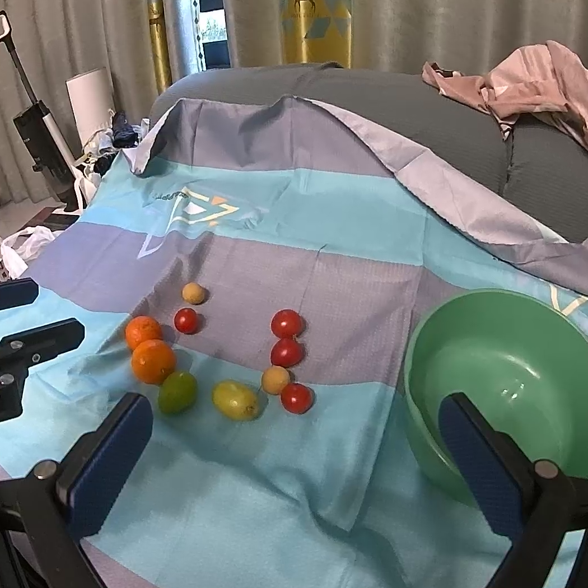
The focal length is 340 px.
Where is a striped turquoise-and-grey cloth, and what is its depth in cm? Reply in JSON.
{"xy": [276, 521], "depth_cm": 20.7}
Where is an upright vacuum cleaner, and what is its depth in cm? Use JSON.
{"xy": [35, 129], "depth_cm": 93.6}
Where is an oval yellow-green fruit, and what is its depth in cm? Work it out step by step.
Pixel: (235, 400)
Edge pixels: (235, 381), (235, 420)
Size in the image = 420 - 381 = 39 px
Real size ~ 3.4 cm
Depth = focal length * real size / size in the image = 340 * 3.4 / 39 = 29.6 cm
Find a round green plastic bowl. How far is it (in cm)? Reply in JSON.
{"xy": [511, 381], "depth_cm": 29.4}
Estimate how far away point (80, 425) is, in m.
0.266
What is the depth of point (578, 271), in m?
0.375
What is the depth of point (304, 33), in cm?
75.8
